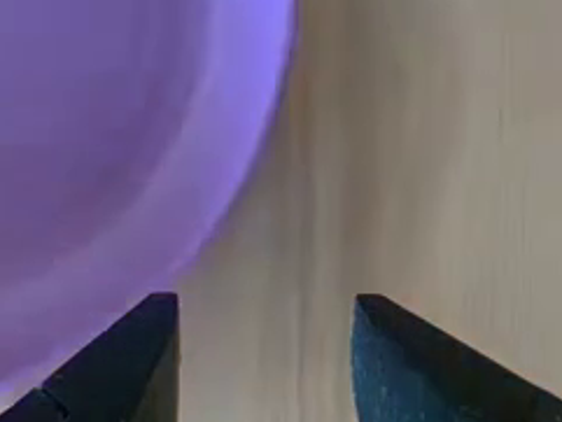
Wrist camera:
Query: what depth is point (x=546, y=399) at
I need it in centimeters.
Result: The camera is 7.6 centimeters from point (x=546, y=399).
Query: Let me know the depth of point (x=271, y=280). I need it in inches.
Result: That's 7.3 inches.
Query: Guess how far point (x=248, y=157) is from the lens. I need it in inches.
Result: Approximately 6.3 inches.
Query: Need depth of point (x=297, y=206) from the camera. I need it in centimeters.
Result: I'd estimate 18.5 centimeters.
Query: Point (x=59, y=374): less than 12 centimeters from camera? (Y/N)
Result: Y
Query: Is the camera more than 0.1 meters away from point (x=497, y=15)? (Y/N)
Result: Y
